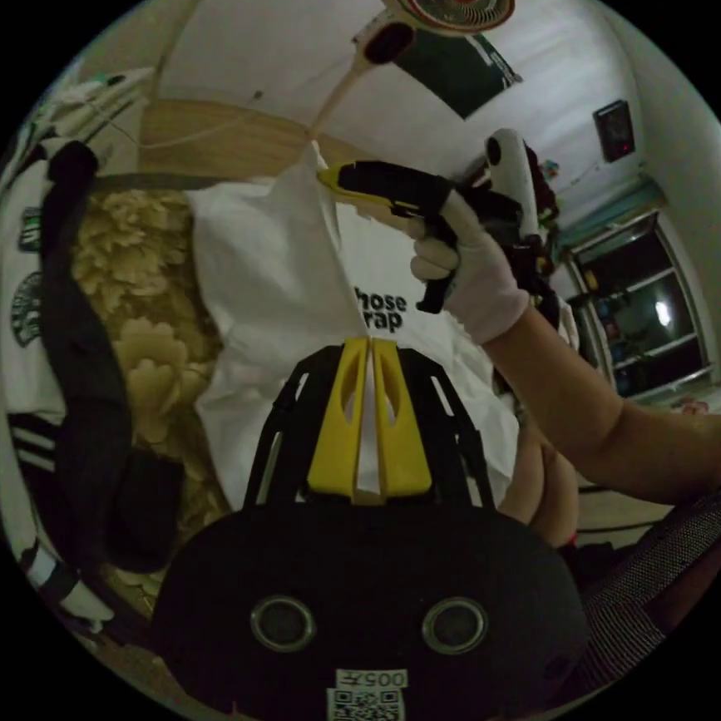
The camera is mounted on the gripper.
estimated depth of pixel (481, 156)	66.7 inches.
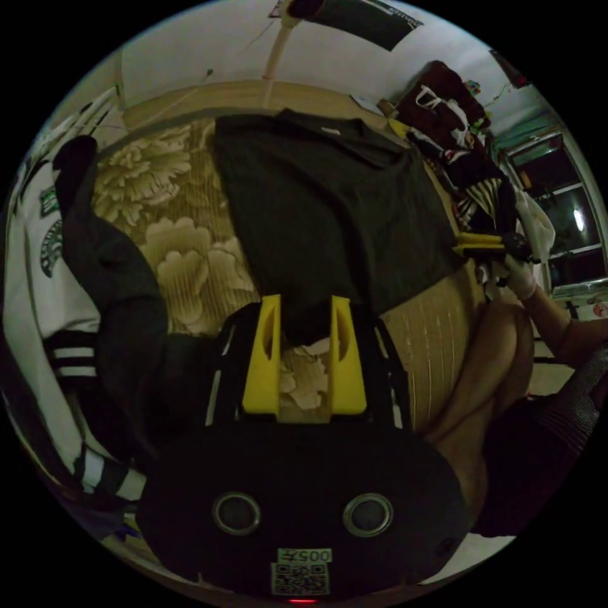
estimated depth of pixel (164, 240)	6.9 inches.
